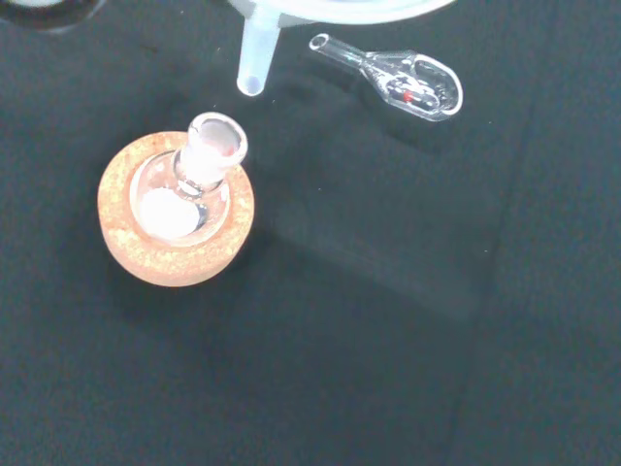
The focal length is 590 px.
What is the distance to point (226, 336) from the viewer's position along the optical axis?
1.064 ft

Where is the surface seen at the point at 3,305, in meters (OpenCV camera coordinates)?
(-0.154, 0.035, 0.297)

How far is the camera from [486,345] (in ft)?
1.21

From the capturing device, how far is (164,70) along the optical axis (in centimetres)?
35.8

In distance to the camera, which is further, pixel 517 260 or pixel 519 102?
pixel 519 102

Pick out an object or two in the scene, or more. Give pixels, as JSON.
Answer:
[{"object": "small glass bulb", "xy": [412, 83]}]

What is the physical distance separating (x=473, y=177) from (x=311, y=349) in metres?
0.16

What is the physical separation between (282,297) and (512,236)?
0.17 m

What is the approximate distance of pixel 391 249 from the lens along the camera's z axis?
0.37 metres

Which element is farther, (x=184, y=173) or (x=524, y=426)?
(x=524, y=426)

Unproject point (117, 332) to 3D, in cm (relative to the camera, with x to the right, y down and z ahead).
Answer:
(-10.1, 5.1, 30.9)

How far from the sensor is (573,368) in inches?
15.04

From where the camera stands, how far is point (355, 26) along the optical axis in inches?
16.08

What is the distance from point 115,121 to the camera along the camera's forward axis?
1.115 feet

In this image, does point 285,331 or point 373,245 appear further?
point 373,245

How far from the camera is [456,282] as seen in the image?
1.229ft

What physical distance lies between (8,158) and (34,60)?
0.200 feet

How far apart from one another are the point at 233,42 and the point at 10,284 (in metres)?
0.19
